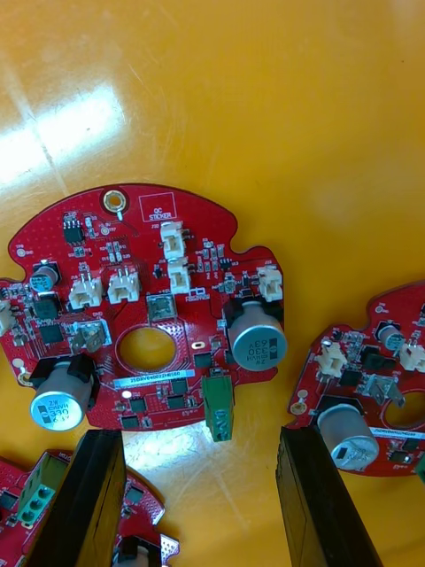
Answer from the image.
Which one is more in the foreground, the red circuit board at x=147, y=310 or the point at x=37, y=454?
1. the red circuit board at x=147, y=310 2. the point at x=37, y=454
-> 1
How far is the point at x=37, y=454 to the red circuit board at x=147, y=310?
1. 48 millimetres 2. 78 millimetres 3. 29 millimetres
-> 2
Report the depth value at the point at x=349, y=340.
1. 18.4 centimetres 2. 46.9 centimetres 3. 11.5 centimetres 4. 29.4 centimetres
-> 3
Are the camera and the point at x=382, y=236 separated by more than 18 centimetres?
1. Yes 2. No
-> 2
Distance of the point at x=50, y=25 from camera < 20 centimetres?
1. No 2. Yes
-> 2
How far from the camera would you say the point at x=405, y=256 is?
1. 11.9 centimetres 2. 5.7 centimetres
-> 1
